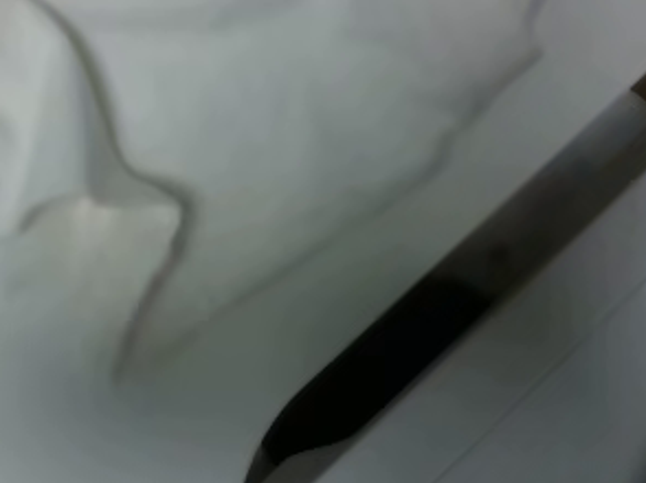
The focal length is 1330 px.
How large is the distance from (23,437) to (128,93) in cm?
8.5

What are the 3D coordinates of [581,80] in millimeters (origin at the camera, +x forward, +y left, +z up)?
(373, -70, 44)

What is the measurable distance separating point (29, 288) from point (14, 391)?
0.96 inches

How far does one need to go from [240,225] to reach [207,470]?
0.206 ft

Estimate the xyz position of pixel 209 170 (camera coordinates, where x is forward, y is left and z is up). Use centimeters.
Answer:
(32.7, 2.8, 1.8)

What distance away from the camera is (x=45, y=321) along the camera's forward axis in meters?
0.309

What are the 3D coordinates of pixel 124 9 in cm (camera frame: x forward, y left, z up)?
(30.8, 4.6, 5.4)

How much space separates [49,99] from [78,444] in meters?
0.083

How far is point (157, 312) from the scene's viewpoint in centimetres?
32.5

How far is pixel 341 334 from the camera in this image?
35.2 cm

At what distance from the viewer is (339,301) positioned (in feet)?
1.149

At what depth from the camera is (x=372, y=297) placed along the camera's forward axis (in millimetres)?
355

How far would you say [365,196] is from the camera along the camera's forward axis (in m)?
0.350

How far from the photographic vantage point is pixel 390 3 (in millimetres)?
343

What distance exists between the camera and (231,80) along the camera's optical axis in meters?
0.326

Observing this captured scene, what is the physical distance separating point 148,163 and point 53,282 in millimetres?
37

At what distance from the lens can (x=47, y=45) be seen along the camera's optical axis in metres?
0.295
